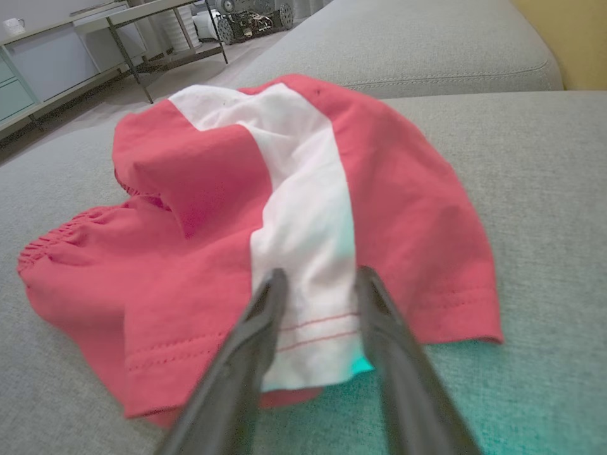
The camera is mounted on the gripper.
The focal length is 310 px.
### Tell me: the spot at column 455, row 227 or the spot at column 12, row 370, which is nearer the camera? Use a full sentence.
Comparing how far the spot at column 455, row 227 and the spot at column 12, row 370 are from the camera, the nearer is the spot at column 455, row 227.

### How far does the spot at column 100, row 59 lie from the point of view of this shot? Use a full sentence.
The spot at column 100, row 59 lies at roughly 226.1 centimeters from the camera.

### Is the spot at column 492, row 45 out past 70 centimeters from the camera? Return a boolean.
False

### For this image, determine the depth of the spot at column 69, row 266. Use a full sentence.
The camera is separated from the spot at column 69, row 266 by 14.9 centimeters.

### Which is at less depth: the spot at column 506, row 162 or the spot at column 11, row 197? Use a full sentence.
Out of the spot at column 506, row 162 and the spot at column 11, row 197, closest to the camera is the spot at column 506, row 162.

